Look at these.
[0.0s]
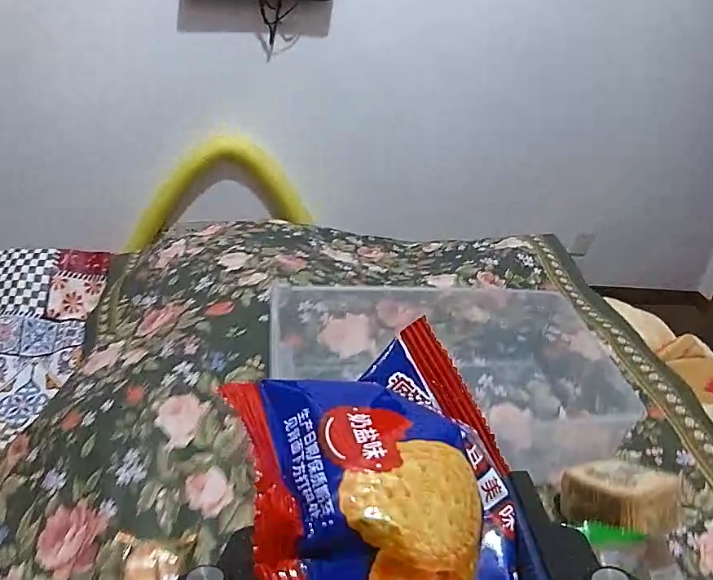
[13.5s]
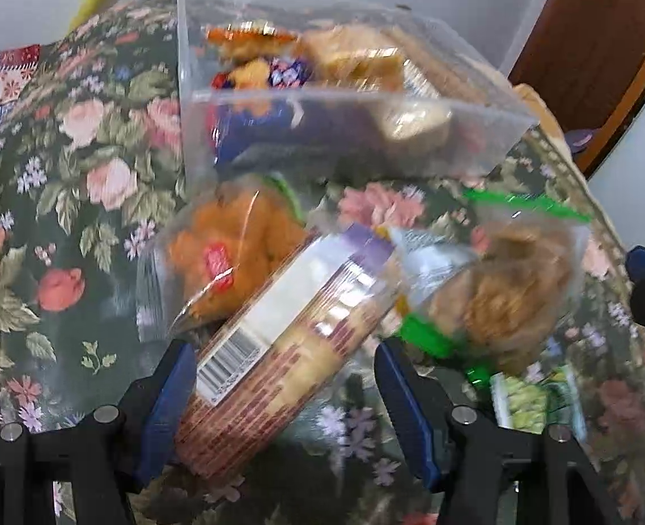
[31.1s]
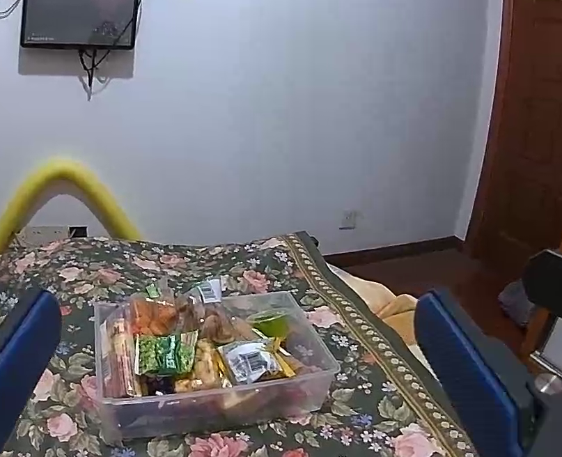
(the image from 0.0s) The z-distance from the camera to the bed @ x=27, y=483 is 0.315 m.
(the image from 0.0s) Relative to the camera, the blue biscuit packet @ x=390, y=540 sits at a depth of 0.068 m.
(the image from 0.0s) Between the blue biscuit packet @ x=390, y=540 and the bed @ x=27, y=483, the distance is 0.381 m.
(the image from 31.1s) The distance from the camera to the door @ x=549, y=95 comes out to 1.728 m.
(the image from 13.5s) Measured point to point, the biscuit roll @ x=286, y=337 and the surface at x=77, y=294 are 0.112 m apart.
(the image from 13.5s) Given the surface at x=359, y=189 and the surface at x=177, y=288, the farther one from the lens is the surface at x=359, y=189.
